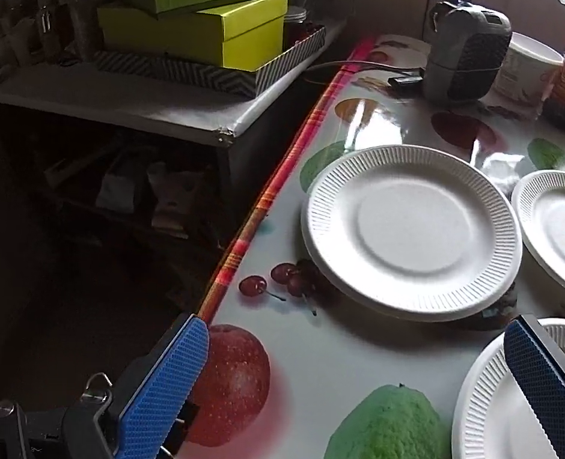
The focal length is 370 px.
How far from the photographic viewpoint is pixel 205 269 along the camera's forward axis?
0.81m

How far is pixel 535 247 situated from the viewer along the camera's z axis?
0.25m

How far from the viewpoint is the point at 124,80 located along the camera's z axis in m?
0.49

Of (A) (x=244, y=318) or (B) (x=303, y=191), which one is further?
(B) (x=303, y=191)

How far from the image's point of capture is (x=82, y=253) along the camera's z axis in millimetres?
950

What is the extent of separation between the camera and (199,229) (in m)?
0.63

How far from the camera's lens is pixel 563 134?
401mm

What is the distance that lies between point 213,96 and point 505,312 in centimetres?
39.8

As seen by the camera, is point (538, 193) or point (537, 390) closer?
point (537, 390)

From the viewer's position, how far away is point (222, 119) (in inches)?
15.77

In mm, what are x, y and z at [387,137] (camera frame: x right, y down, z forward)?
(108, -96, 368)

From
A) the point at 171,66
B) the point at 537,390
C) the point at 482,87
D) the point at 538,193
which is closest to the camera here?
the point at 537,390

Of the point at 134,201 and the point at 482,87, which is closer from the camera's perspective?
the point at 482,87

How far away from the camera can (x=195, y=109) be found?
0.42m

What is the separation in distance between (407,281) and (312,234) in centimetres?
7.6

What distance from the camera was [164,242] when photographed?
0.65 metres

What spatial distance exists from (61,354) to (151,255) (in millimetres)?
383

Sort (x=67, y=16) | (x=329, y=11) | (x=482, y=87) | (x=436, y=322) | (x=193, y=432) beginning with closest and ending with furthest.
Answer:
(x=193, y=432) < (x=436, y=322) < (x=482, y=87) < (x=67, y=16) < (x=329, y=11)

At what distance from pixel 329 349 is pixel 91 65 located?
60.7cm

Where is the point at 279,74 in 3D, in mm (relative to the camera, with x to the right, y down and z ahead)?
(-9, -205, 465)

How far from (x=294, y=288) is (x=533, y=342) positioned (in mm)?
181

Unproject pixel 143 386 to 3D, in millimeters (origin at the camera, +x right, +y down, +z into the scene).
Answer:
(-35, 38, 81)

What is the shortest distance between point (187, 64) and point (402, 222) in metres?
0.34
